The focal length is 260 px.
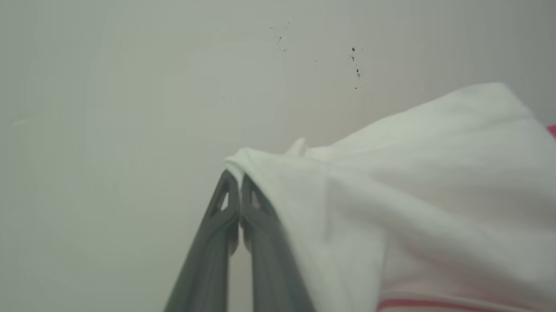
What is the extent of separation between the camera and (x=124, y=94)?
0.270m

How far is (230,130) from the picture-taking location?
0.989 ft

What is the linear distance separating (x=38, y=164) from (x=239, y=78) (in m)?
0.239

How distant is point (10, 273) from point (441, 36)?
605 millimetres

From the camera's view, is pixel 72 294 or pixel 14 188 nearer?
pixel 14 188

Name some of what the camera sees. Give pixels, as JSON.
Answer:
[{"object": "pale wall", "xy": [74, 106]}, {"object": "garment", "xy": [445, 201]}]

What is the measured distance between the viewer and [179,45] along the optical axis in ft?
0.929

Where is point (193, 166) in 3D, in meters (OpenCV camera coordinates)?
(-0.098, 0.011, 0.294)

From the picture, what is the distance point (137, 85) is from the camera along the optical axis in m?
0.273

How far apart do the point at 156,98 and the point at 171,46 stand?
2.41 inches

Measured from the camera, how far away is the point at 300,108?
1.046 feet

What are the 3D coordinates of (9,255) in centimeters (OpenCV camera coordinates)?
(-31.0, 11.7, 26.2)

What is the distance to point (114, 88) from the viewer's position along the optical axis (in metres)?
0.266

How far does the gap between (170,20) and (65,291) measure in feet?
1.113

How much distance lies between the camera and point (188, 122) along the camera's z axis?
0.289m

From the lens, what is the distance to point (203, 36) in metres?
0.290

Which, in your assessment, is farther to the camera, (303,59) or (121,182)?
(303,59)
